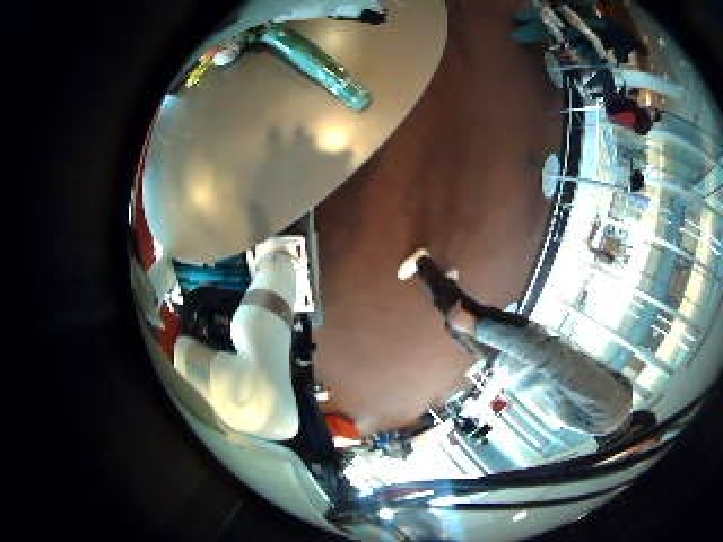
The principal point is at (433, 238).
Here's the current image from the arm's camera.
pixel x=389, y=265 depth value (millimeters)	1221
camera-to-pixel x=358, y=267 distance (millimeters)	1102
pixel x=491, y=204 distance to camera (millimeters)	1523
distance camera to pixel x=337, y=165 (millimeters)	225
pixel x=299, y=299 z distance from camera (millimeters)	314
